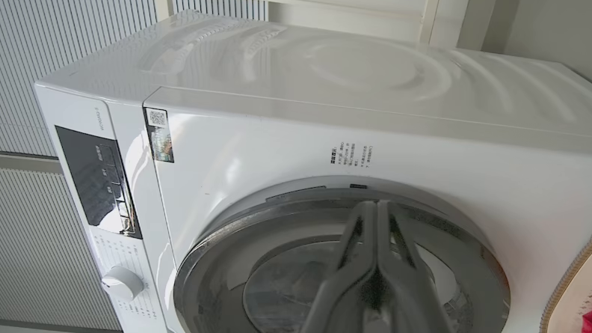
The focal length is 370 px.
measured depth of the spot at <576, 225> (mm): 438
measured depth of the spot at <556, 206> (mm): 427
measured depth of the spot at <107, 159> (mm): 482
